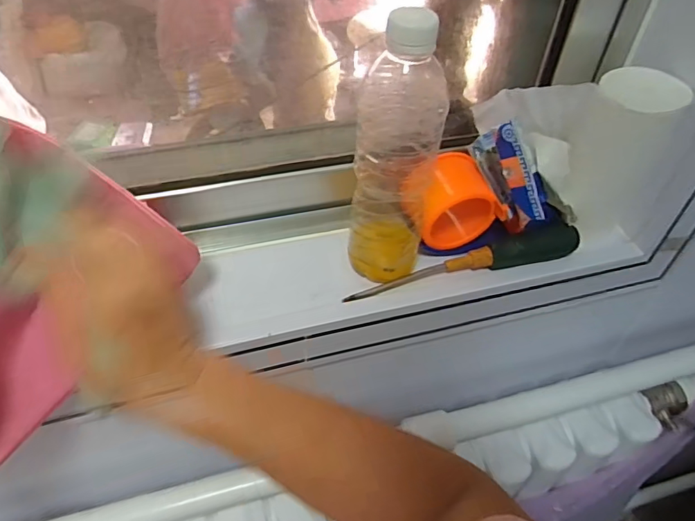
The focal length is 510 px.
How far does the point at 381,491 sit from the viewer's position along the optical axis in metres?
0.33

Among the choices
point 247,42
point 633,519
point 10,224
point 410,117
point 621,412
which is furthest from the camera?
point 247,42

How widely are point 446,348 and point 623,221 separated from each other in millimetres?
260

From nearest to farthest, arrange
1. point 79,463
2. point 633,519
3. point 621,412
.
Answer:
point 79,463 < point 621,412 < point 633,519

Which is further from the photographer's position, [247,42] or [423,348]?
[247,42]

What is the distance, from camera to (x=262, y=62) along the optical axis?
2.27m

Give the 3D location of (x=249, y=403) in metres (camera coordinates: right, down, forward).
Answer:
(-0.064, 0.094, 0.333)

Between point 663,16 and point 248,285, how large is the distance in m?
0.43

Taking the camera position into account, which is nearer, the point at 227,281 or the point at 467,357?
the point at 227,281

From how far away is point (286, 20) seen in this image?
6.801 feet

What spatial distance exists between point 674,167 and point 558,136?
100 mm

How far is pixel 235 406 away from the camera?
0.33 meters

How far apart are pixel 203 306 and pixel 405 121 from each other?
0.23 m

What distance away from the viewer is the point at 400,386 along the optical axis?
0.66 metres

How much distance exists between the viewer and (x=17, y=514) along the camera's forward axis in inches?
20.64

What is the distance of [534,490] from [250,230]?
1.635ft

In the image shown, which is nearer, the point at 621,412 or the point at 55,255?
the point at 55,255

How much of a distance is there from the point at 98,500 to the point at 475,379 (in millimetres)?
464

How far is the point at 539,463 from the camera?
585 mm

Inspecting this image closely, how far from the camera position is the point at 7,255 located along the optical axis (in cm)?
29.6

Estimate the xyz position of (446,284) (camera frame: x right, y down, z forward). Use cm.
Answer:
(8.9, 2.1, 45.5)

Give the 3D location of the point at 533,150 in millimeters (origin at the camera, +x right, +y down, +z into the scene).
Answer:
(171, -101, 466)

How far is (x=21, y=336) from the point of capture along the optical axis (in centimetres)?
35.5
